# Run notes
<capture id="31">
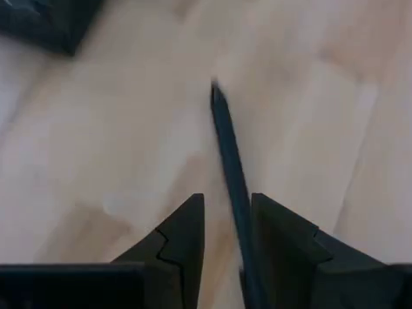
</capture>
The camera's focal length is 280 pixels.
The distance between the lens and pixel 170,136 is 160 mm.
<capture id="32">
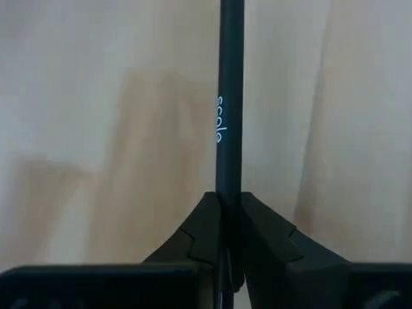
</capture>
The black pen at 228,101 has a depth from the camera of 93 mm.
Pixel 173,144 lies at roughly 124 mm from the camera.
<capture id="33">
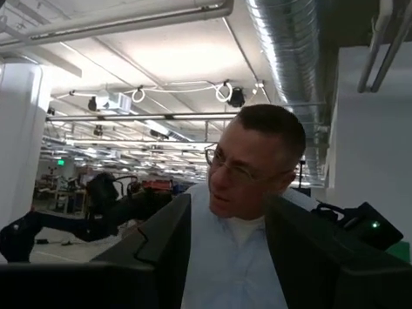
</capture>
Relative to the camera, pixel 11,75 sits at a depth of 3803 mm.
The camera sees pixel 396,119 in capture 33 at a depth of 3222 mm.
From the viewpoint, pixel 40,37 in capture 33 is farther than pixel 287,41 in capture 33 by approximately 410 mm.
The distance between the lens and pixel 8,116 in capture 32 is 126 mm.
